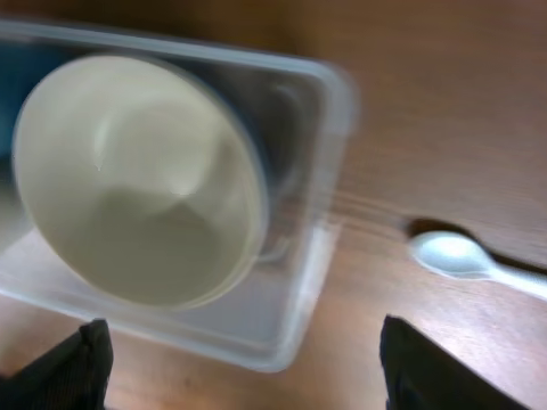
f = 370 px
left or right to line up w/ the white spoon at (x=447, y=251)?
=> I'd say right.
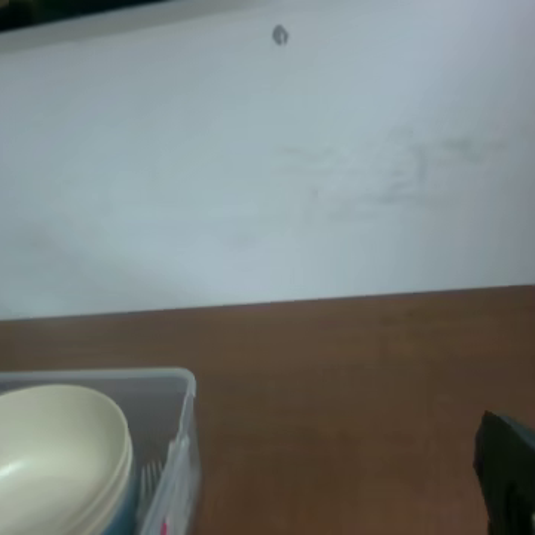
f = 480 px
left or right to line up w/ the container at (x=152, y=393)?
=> I'd say left.
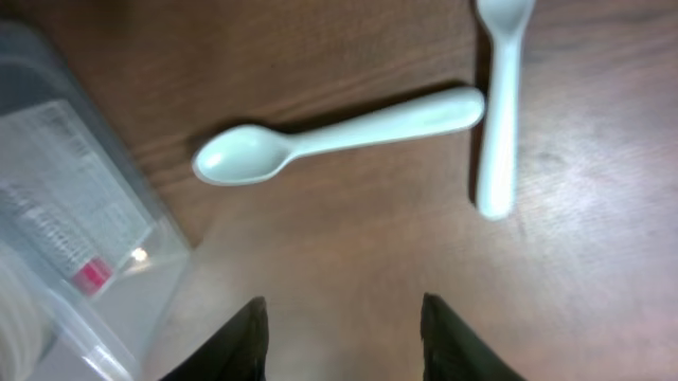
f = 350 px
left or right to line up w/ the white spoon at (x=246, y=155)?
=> I'd say left.
